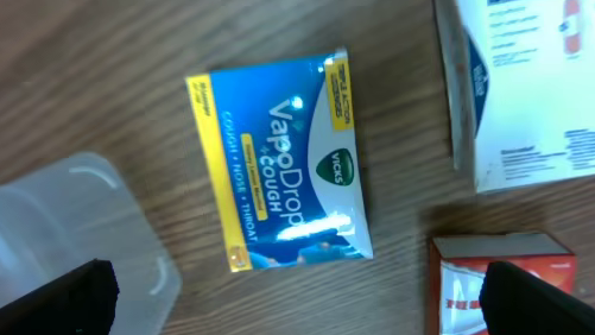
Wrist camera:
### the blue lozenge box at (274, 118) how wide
7.6 cm.

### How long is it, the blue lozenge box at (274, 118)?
10.9 cm.

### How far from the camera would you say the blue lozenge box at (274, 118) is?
18.9 cm.

